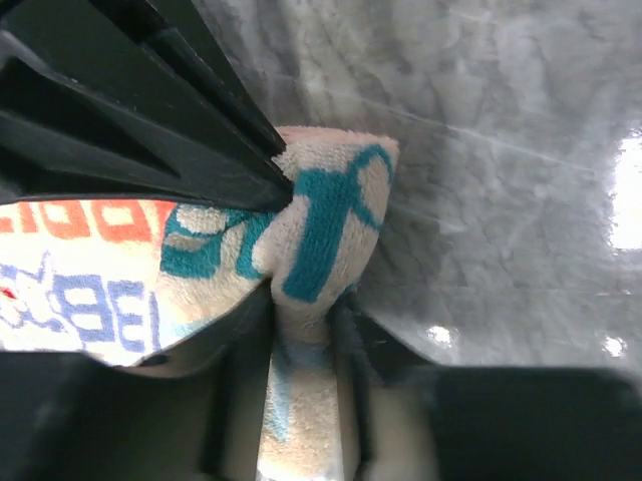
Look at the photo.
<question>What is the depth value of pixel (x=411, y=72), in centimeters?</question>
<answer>11.7 centimeters.</answer>
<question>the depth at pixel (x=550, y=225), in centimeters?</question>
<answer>About 11.7 centimeters from the camera.</answer>
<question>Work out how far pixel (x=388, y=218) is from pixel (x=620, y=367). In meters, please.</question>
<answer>roughly 0.086 meters</answer>
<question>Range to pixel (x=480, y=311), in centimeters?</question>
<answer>About 13.3 centimeters.</answer>
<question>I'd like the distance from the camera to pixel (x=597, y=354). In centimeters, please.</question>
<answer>Roughly 12.3 centimeters.</answer>
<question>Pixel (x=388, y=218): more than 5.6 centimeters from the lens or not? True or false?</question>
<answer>True.</answer>
